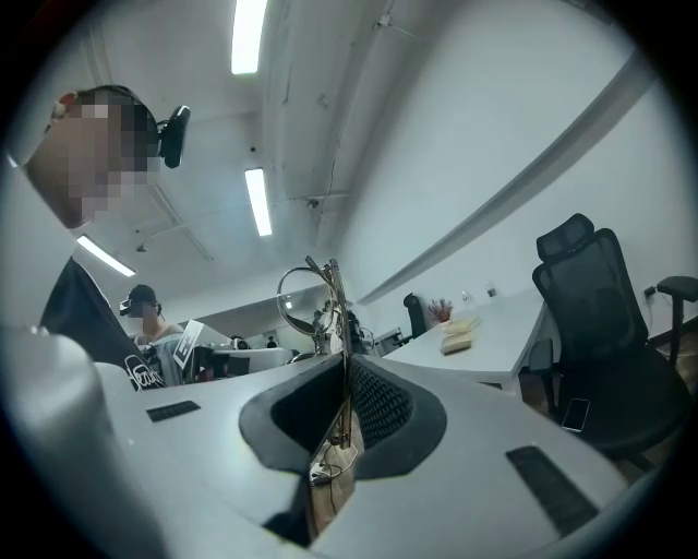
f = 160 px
Operator: Estimate the distance from the camera to pixel [455, 190]. Answer in m.
Robot: Estimated at 1.14 meters.
Operator: By what amount is pixel [300, 164] deeper than pixel [460, 199]? Answer in m.
Robot: Around 0.93 meters deeper.
Operator: quick check: pixel [483, 281] or pixel [496, 201] closer to cam?
Robot: Pixel [496, 201] is closer to the camera.
Operator: Which is further off, pixel [360, 290] or pixel [424, 156]?
Robot: I think pixel [360, 290].
